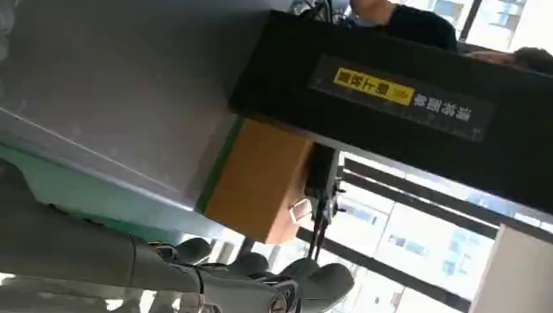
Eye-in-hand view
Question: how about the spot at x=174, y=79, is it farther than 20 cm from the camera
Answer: yep

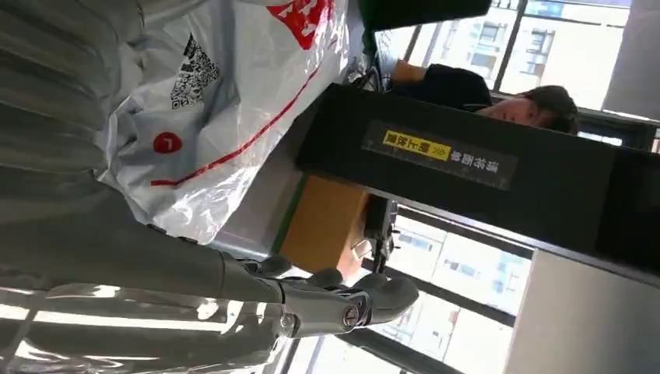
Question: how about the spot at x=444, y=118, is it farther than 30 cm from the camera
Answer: yep

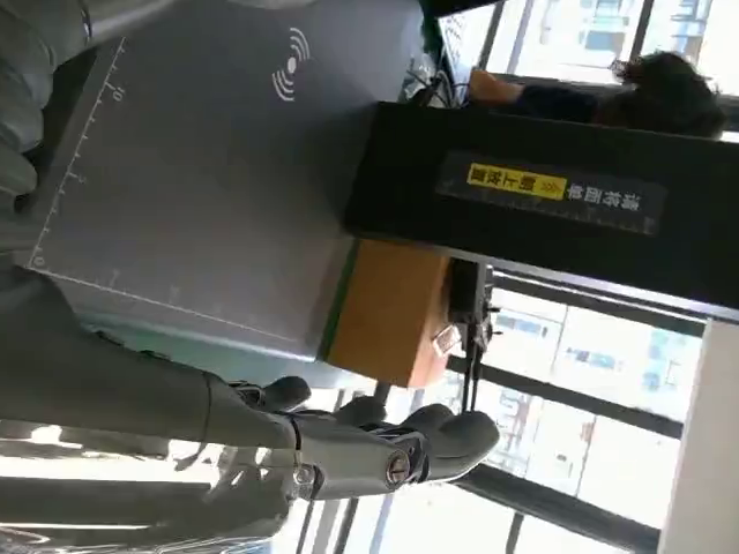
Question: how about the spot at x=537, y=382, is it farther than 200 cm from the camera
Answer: yep

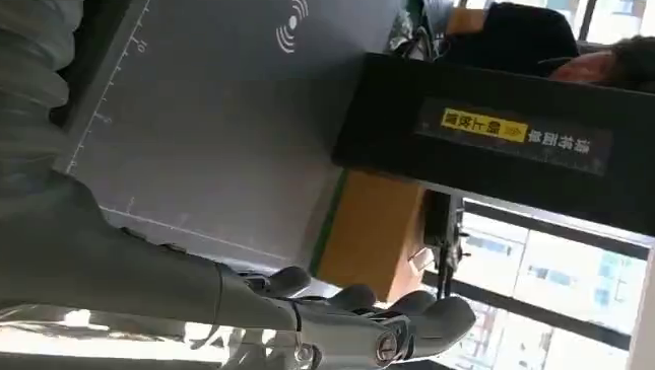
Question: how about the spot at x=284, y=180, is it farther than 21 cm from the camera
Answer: yep

